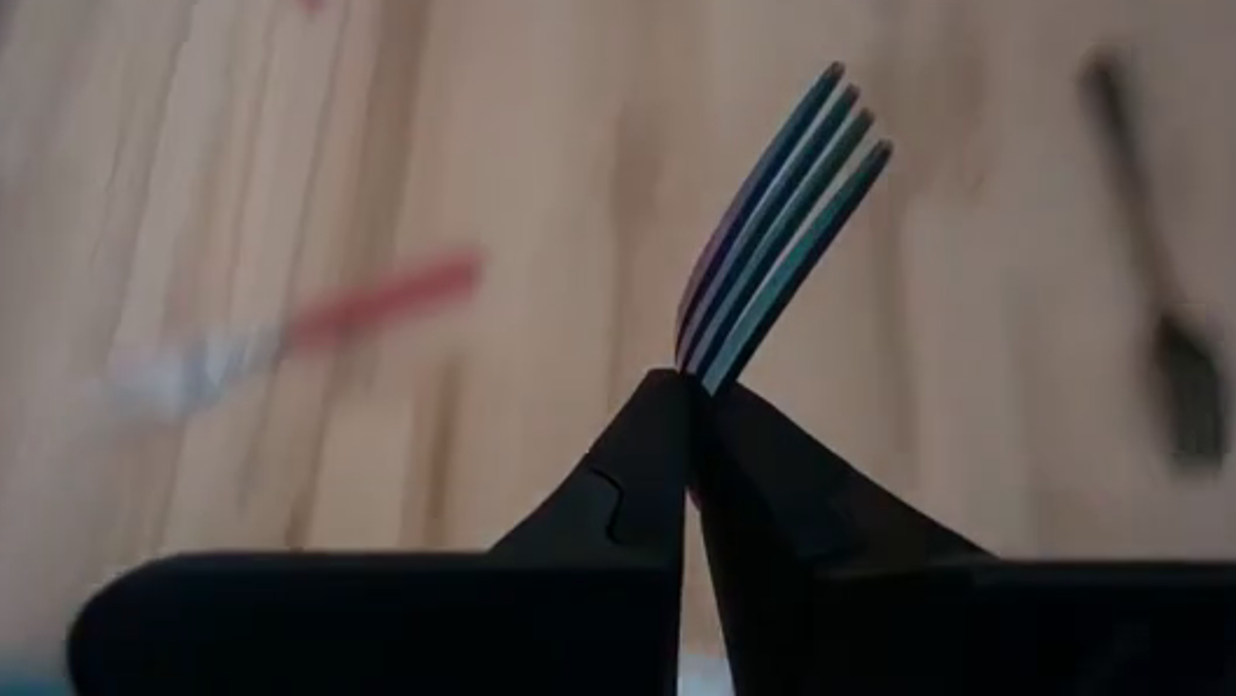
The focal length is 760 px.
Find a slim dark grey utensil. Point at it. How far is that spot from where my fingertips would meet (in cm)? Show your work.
Where the fingertips would meet: pixel (701, 414), depth ≈ 11.0 cm
Slim dark grey utensil: pixel (1183, 360), depth ≈ 34.1 cm
Ahead = object depth - fingertip depth = 34.1 - 11.0 = 23.1 cm
Right of the fingertips ≈ 24.2 cm
Down from the fingertips ≈ 1.7 cm
Distance = √(ahead² + right² + down²) = √(23.1² + 24.2² + 1.7²) = 33.5 cm
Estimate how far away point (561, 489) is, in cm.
7.0
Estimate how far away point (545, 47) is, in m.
0.413
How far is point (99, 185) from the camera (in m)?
0.408
